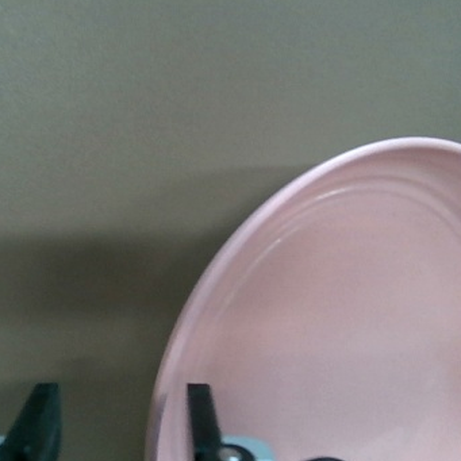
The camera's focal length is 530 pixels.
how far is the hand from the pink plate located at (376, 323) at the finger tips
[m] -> 0.104 metres
